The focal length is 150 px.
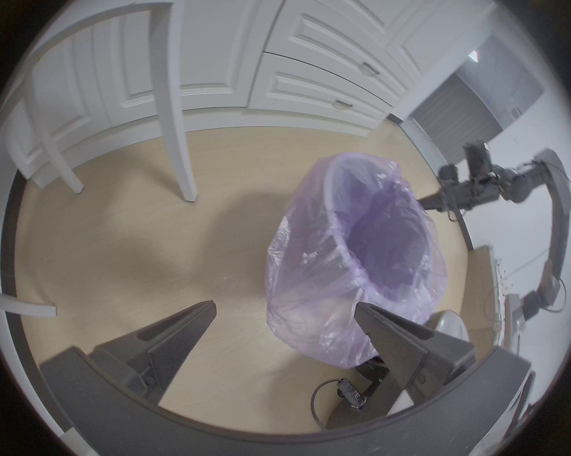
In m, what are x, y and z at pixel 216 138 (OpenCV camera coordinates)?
(-0.217, -0.285, 0.421)

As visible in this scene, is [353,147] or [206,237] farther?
[353,147]

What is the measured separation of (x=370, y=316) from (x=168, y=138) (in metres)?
0.278

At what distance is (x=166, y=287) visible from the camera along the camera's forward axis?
24.7 centimetres

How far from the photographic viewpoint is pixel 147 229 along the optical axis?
0.269 meters

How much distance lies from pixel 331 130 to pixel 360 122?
0.183m

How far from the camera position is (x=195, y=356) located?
21.6 cm

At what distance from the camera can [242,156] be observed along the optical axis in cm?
43.0

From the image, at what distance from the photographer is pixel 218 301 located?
0.907 feet

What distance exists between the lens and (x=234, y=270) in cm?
31.0

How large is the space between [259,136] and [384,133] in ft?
4.271

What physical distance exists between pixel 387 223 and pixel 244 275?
1.003 feet

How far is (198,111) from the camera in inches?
13.52

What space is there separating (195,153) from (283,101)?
1.088ft

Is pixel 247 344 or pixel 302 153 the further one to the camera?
pixel 302 153

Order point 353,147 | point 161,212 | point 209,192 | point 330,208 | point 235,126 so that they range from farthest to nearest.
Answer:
1. point 353,147
2. point 235,126
3. point 209,192
4. point 161,212
5. point 330,208

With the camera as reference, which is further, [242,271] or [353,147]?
[353,147]

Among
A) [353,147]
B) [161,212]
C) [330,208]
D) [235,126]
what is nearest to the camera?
[330,208]

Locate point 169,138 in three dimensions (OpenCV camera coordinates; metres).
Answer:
(-0.154, -0.120, 0.158)

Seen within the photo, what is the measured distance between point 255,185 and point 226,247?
18.5 centimetres

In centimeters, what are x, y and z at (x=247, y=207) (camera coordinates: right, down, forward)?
(-9.3, -5.0, 37.6)

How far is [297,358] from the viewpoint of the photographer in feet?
0.920

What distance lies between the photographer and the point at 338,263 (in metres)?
0.131
